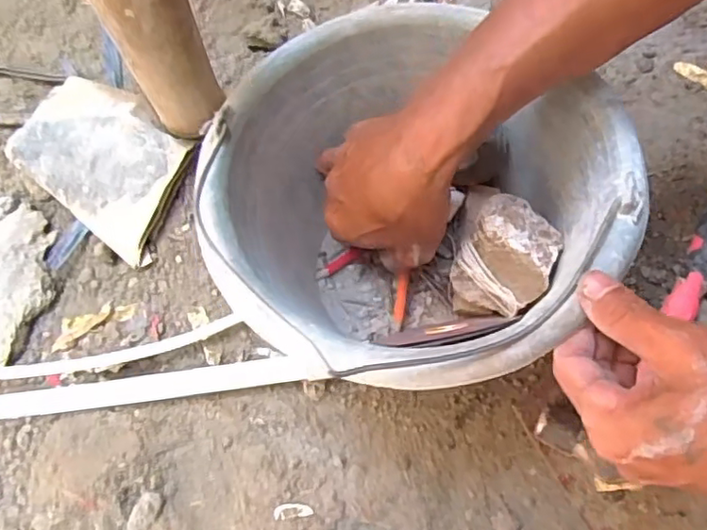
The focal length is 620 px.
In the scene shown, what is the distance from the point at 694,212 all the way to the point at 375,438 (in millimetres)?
322

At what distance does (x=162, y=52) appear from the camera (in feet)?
1.441

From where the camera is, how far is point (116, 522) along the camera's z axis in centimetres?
48.7

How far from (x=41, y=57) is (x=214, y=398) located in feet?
1.305

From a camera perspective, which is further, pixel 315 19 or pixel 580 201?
pixel 315 19

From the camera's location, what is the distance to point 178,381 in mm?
514

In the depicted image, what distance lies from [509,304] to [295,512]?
0.230 m

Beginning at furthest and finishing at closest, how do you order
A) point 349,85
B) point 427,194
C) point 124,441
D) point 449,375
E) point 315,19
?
point 315,19
point 124,441
point 349,85
point 427,194
point 449,375

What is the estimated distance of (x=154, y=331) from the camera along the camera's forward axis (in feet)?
1.768

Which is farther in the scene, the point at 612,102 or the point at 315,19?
the point at 315,19

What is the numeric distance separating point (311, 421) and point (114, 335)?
0.612 feet

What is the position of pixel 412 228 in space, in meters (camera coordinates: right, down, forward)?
(0.037, -0.022, 0.377)

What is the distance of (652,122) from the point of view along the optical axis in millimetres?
542

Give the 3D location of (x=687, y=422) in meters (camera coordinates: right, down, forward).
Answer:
(0.139, 0.066, 0.250)

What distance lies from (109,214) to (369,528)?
1.124 ft

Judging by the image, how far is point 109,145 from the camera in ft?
1.850

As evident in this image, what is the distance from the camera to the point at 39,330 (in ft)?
1.825

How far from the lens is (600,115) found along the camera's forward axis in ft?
1.200

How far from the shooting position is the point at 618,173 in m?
0.346

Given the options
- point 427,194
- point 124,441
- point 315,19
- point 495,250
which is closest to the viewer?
point 427,194

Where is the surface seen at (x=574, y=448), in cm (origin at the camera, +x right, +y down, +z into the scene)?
(15.7, 13.1, 43.2)

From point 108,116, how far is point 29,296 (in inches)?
6.82

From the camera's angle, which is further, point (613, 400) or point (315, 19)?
point (315, 19)
